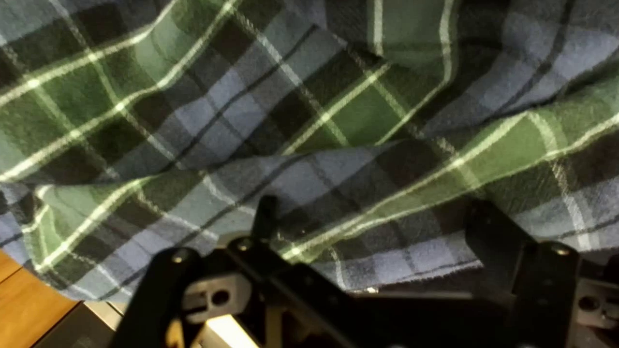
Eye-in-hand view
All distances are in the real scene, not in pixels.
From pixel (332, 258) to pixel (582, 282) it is 12 cm.
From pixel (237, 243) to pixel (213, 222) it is 6 cm.
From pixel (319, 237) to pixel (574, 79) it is 11 cm.
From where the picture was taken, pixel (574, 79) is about 12 cm away.
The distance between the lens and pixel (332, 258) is 20 cm.
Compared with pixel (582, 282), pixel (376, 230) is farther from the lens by 7 cm.
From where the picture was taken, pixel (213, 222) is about 17 cm away.
